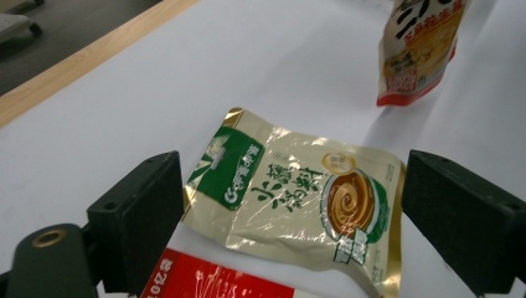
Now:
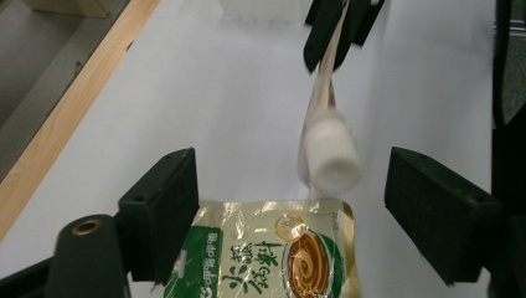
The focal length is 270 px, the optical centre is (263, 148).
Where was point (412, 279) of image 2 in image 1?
hidden
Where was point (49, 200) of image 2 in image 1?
[103, 78]
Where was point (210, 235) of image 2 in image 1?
[252, 146]
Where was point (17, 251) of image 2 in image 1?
[59, 109]
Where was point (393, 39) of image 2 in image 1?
[486, 42]
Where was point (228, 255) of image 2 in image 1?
[265, 170]
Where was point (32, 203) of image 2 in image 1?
[87, 76]
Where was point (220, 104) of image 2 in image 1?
[294, 48]
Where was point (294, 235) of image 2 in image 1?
[343, 170]
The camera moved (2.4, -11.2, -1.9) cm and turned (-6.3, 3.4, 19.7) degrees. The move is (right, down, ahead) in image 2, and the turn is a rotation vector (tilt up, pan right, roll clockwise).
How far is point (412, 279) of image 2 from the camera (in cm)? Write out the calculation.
Match in image 1: hidden, so can't triangulate
Depth by eye ≈ 23.7 cm
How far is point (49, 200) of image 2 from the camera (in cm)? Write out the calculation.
Match in image 1: (103, 78)
Lens distortion: small
Without the rotation = (103, 78) rotated by (6.3, -3.4, -19.7) degrees = (56, 108)
Disparity in y = 108 − 200 = -92 px
Pixels from centre = 108 − 148 = -40 px
Depth = (focal length × move down − pixels from centre × move ahead) / disparity = (270 × (-11.2) − (-40) × (-1.9)) / (-92) = (-3024 − 76) / (-92) = -3100 / (-92) = 33.7 cm
